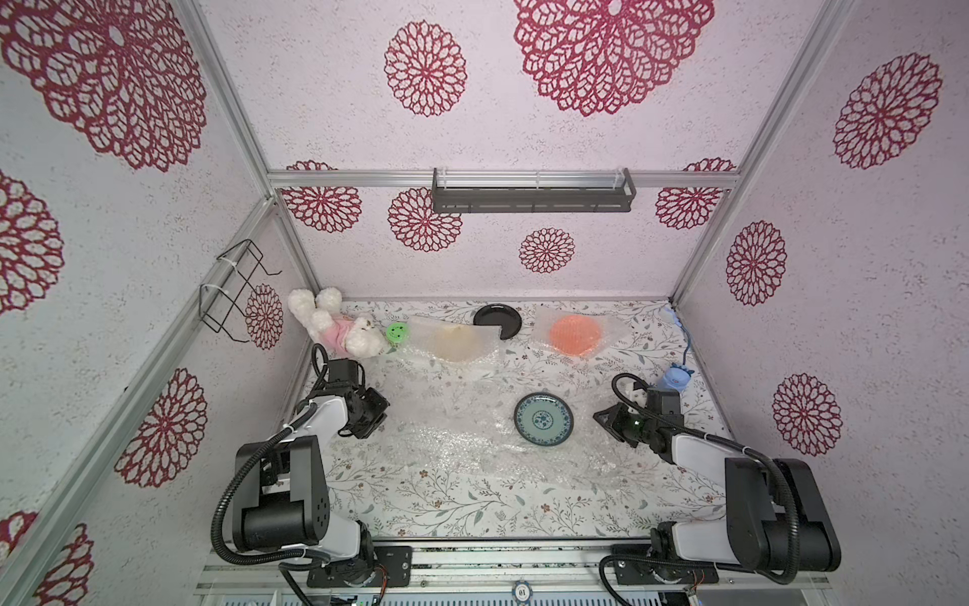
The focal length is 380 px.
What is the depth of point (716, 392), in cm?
106.7
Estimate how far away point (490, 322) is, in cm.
115.1
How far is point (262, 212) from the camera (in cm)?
91.2
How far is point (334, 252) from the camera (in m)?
1.128
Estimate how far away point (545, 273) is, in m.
1.214
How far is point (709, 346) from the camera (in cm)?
112.5
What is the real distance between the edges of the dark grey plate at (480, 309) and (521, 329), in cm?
14.3
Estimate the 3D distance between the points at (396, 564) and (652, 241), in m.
1.066
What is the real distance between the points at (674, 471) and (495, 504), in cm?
43.0
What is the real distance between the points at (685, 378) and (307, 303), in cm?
103.7
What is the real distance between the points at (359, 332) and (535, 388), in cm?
50.2
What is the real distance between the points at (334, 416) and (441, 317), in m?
0.617
